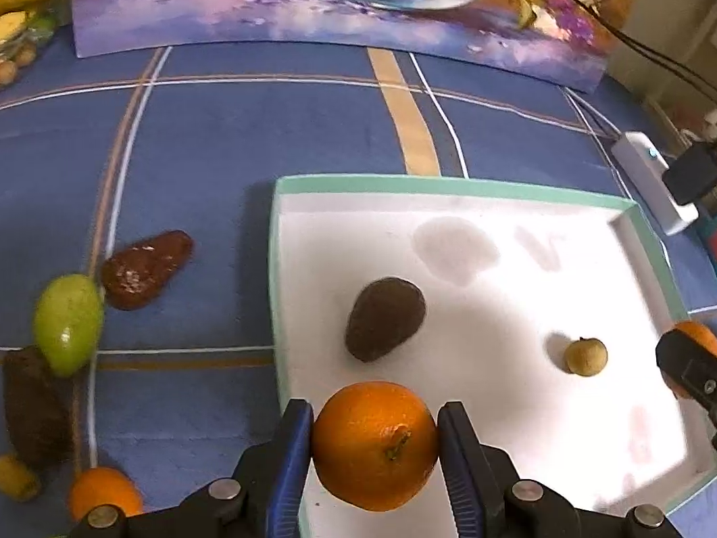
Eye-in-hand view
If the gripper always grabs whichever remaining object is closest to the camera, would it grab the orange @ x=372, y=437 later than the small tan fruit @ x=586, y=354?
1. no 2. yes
1.
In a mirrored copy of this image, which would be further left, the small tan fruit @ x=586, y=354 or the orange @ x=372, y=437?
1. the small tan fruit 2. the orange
1.
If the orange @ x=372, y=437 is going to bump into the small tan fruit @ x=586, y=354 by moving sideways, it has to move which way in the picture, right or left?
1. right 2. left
1.
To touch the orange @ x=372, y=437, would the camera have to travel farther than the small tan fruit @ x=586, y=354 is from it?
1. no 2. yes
1.
